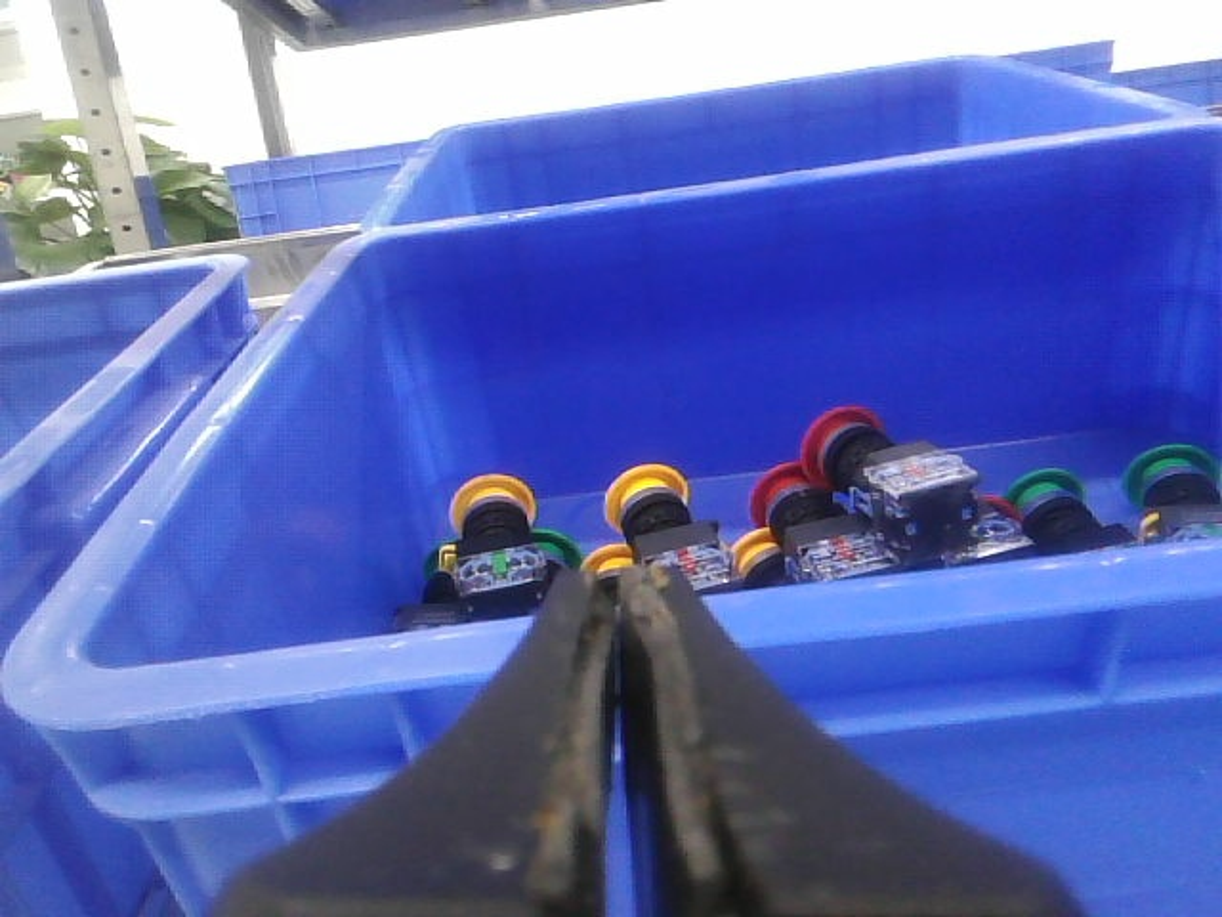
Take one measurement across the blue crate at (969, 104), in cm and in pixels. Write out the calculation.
True span ≈ 43.3 cm
Opposite edges: (398, 175), (1116, 88)
Apparent span = √((1116 − 398)² + (175 − 88)²) = 723 px
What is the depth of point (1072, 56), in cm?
142.0
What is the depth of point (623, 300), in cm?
46.6
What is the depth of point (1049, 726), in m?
0.186
